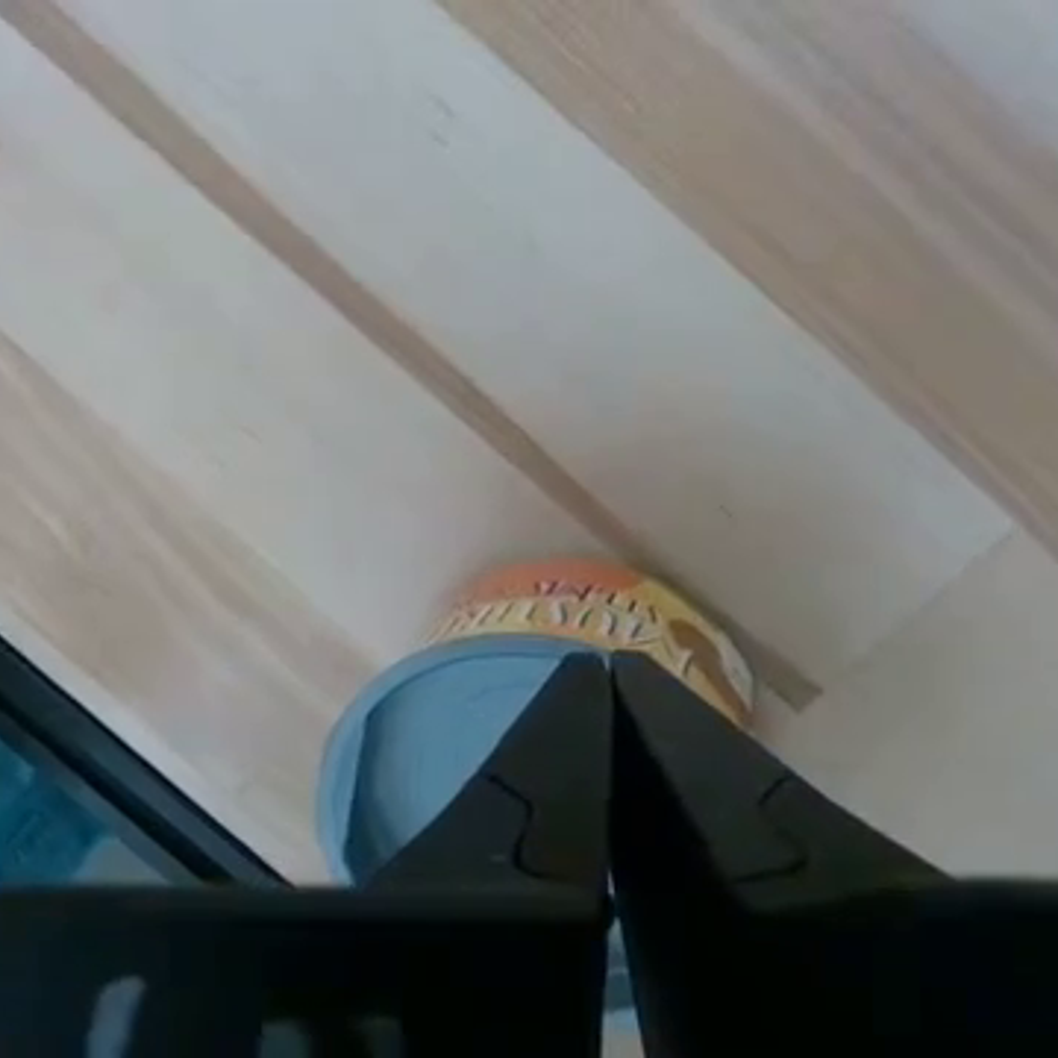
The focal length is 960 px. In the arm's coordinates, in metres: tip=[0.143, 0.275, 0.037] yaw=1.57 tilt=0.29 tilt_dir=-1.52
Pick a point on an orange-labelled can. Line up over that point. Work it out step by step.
Orange-labelled can: pixel (583, 624)
Going straight down, the gripper lands at: (668, 530)
Error right in the picture: about -0.008 m
Error up in the picture: about -0.006 m
Picture right, in the arm's axes = (cos(yaw), sin(yaw)) = (cos(1.57), sin(1.57)) = (0.001, 1.000)
Picture up, in the arm's axes = (-sin(yaw), cos(yaw)) = (-1.000, 0.001)
Move = error right * picture right + error up * picture up = -0.008 * (0.001, 1.000) + (-0.006) * (-1.000, 0.001) = (0.006, -0.008) m
New position = tip + move = (0.143, 0.275) + (0.006, -0.008) = (0.149, 0.267) m
Distance to move = sqrt(0.006^2 + (-0.008)^2) = 0.010 m
Already lined up (within 0.02 m)? 0.010 < 0.02, so yes
